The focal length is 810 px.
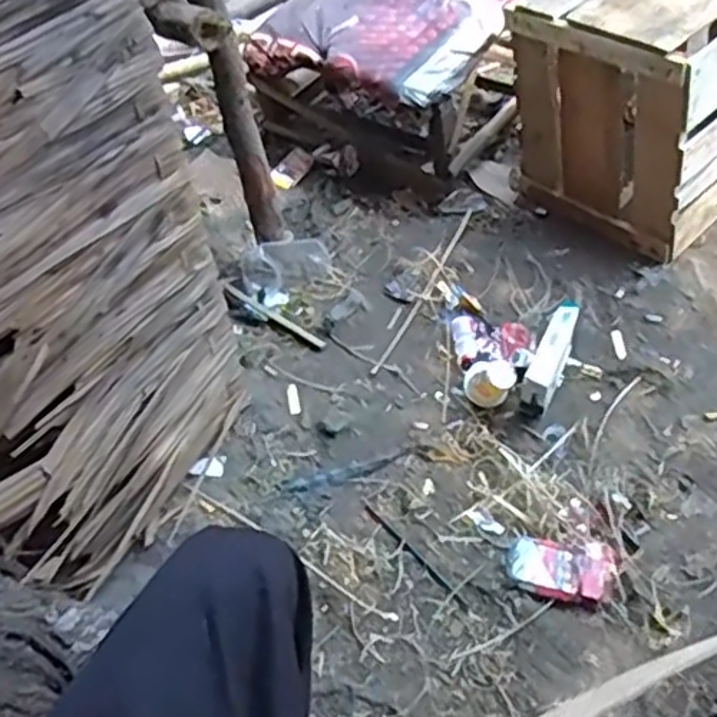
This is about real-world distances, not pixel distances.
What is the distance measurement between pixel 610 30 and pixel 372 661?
3.143 ft

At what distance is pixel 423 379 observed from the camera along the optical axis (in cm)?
132.1

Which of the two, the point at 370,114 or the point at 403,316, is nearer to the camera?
the point at 403,316

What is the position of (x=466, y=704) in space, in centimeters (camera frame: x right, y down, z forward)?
(13.3, 42.1, 102.2)

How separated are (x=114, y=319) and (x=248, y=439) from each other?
290 mm

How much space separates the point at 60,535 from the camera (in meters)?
0.933

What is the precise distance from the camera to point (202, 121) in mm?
1802

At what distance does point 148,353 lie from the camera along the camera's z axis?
3.463ft

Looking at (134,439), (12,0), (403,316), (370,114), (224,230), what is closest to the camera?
(12,0)

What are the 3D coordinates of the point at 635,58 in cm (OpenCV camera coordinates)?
(41.9, -45.3, 117.6)

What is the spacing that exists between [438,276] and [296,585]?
0.897 m

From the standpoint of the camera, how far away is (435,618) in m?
1.081

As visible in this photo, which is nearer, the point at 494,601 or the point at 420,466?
the point at 494,601

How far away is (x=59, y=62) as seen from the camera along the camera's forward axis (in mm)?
890

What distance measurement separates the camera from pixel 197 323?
1.118m

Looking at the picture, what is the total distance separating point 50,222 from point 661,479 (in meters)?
0.904

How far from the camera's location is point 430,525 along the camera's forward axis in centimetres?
116.6

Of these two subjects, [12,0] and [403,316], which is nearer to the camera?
[12,0]

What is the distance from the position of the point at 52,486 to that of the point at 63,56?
0.489 meters

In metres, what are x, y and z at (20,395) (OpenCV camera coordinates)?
(-0.381, 0.040, 0.921)

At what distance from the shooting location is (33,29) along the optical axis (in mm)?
866

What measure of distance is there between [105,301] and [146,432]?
177mm

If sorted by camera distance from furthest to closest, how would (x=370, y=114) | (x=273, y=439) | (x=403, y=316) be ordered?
(x=370, y=114), (x=403, y=316), (x=273, y=439)
